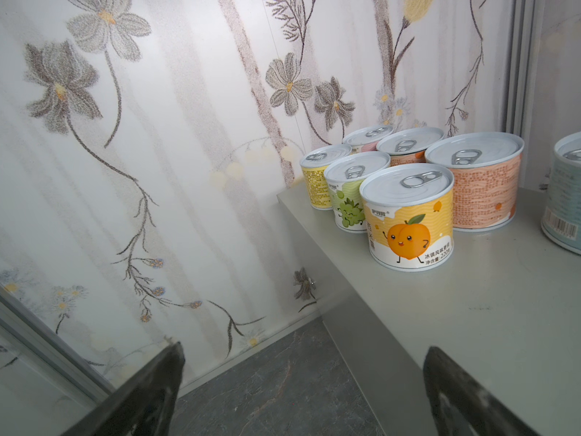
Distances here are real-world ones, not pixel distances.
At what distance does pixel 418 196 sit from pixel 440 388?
0.447 ft

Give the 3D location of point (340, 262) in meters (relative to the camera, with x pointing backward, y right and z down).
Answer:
(-0.244, 0.051, 0.042)

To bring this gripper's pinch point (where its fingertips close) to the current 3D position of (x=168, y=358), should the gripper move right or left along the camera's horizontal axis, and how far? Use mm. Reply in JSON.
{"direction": "left", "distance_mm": 47}

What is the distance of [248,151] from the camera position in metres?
0.501

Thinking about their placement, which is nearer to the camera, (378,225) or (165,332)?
(378,225)

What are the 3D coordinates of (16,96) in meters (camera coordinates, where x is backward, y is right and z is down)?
(-0.370, -0.396, -0.164)

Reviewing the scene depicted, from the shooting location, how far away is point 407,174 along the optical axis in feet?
0.723

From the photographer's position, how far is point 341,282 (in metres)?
0.247

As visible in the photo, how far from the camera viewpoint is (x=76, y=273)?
47.2cm

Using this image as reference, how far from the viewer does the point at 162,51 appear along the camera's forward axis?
40.5 centimetres

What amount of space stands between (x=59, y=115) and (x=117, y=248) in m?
0.223

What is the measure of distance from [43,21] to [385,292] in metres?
0.549

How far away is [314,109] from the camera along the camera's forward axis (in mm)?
515

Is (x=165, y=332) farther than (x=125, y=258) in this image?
Yes

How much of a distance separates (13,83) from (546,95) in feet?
3.526

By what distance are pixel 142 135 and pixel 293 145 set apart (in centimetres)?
28.0

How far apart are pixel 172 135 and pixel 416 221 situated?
0.433m

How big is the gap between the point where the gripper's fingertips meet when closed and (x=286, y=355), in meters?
0.547

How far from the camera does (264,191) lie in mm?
540

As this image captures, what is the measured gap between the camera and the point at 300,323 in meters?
0.640

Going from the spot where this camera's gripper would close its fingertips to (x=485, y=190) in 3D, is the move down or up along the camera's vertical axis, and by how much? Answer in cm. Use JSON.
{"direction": "up", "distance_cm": 7.1}

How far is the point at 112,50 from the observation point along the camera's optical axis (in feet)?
1.266

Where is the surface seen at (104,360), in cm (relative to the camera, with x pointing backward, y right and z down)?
(-54.6, -39.9, 28.6)

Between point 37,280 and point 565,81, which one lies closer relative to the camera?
point 37,280

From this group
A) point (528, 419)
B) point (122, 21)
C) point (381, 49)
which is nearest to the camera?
point (528, 419)

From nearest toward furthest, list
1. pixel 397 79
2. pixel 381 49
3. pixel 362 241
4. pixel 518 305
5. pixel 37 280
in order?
pixel 518 305
pixel 362 241
pixel 37 280
pixel 381 49
pixel 397 79

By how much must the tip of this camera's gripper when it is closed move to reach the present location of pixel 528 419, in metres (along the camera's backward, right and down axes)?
(-0.016, 0.109, 0.039)
